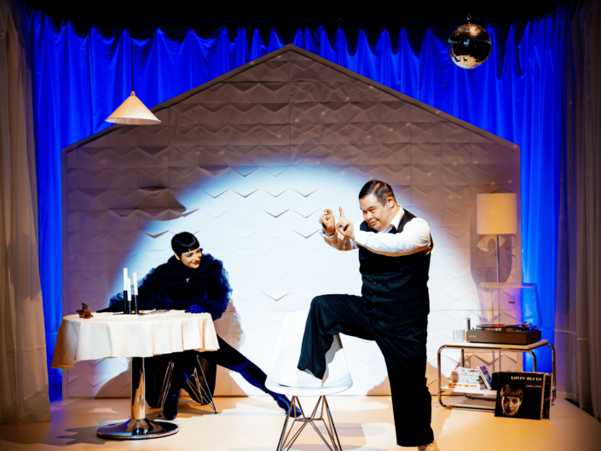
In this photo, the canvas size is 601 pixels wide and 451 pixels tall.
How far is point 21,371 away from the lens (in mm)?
4677

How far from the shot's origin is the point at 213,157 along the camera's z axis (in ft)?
18.0

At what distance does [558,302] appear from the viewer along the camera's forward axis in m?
5.25

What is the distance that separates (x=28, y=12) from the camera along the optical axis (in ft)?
19.9

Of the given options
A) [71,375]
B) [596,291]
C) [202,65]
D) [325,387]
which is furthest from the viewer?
[202,65]

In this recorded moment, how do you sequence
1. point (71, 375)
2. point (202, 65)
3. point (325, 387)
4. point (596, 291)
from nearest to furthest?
1. point (325, 387)
2. point (596, 291)
3. point (71, 375)
4. point (202, 65)

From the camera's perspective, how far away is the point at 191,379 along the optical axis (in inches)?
196

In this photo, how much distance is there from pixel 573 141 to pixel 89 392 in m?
4.36

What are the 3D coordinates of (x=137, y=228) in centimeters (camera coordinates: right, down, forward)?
(-135, 3, 544)

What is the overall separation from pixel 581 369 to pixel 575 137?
174 centimetres

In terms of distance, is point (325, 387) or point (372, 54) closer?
point (325, 387)

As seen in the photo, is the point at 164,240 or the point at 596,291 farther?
the point at 164,240

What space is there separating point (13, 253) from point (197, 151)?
1.65 meters

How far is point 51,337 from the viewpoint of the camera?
5835 millimetres

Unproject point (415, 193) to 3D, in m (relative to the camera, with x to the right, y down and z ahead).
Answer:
(0.95, -0.26, 5.42)

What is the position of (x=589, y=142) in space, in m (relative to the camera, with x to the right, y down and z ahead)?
(2.05, -0.59, 4.66)

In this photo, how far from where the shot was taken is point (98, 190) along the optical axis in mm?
5449

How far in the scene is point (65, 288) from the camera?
538 cm

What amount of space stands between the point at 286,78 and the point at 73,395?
10.4 feet

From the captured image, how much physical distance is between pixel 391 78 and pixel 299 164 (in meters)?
1.63

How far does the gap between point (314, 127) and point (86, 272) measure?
7.36 feet

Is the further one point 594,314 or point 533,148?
point 533,148

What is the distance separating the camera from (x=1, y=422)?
4517 millimetres
